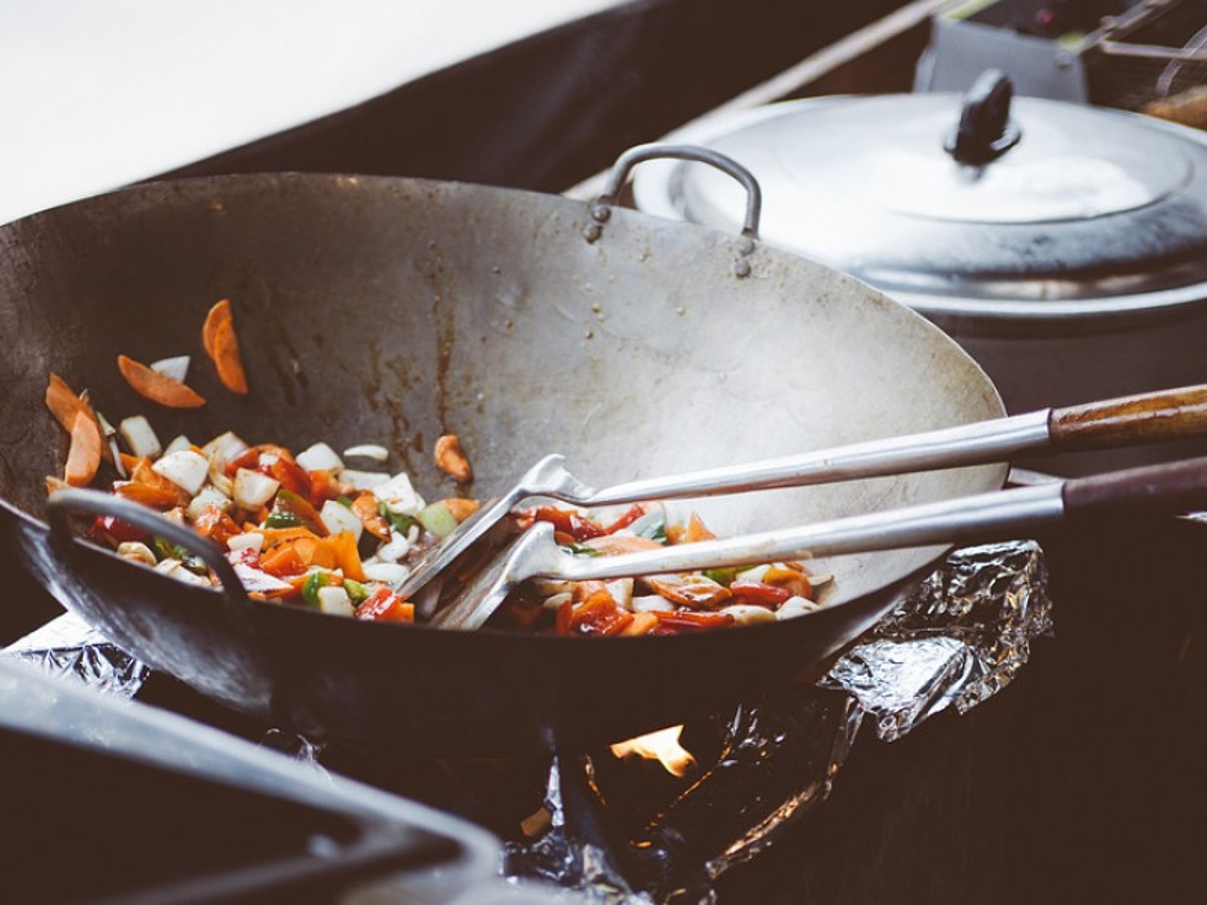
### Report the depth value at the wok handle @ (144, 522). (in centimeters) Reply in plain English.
The depth of the wok handle @ (144, 522) is 73.4 centimeters.

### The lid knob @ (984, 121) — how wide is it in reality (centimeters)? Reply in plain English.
The width across the lid knob @ (984, 121) works out to 4.3 centimeters.

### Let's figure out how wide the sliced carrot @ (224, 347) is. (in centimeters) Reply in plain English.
The physical width of the sliced carrot @ (224, 347) comes out to 1.9 centimeters.

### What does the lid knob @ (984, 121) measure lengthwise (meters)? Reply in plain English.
In the real world, the longest dimension of the lid knob @ (984, 121) is about 0.065 meters.

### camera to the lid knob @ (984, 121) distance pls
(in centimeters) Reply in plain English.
From the lens, the lid knob @ (984, 121) is about 118.2 centimeters away.

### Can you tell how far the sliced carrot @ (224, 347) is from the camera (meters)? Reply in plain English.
The sliced carrot @ (224, 347) lies at roughly 1.077 meters from the camera.

